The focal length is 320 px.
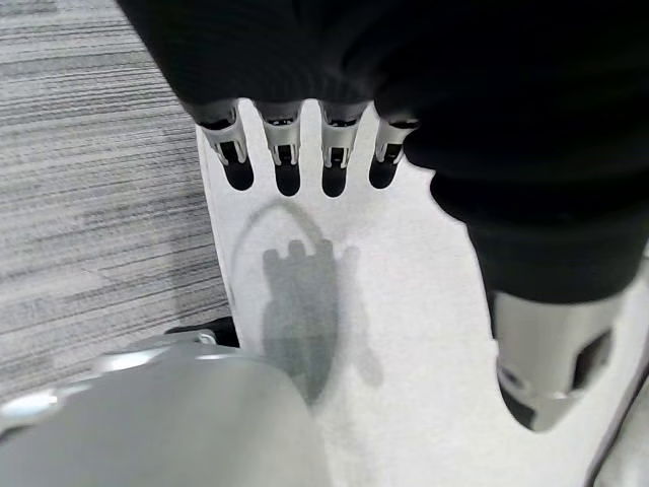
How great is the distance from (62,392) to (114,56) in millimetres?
642

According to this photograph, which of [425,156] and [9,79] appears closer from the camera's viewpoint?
[425,156]

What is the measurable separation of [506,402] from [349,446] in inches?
8.01

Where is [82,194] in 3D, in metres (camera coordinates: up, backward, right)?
(0.118, -0.556, -0.434)

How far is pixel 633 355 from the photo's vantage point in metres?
0.323

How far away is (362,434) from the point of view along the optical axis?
10.54 inches

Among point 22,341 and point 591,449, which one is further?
point 22,341

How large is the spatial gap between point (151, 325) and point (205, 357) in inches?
17.12

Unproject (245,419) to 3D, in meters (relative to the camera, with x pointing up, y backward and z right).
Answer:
(-0.089, -0.180, -0.048)

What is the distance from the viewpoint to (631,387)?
0.322 meters

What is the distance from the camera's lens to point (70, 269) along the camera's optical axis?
1.800ft

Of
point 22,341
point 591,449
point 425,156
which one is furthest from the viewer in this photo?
point 22,341

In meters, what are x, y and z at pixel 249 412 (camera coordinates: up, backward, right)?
(-0.088, -0.185, -0.047)

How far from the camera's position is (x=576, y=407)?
303 millimetres

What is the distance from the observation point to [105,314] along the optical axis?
563 millimetres

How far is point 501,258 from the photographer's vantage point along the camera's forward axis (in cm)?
6.3

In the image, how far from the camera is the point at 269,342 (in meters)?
0.249

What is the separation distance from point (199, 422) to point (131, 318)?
1.636 ft

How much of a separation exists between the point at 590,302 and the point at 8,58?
84.4 cm

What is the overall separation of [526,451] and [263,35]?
0.371m

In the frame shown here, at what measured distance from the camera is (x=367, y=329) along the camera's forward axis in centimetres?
26.2

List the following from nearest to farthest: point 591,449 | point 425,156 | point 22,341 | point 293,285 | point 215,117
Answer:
1. point 425,156
2. point 215,117
3. point 293,285
4. point 591,449
5. point 22,341

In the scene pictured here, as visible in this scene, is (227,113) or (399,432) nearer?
(227,113)
